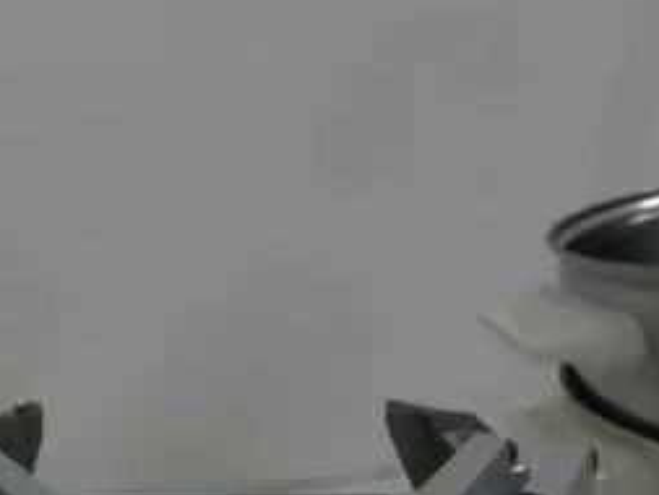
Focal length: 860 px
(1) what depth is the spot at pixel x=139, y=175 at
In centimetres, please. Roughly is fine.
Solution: 68cm
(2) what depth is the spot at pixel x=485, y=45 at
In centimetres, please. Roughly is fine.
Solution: 69cm
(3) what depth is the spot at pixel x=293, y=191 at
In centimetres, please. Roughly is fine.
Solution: 69cm
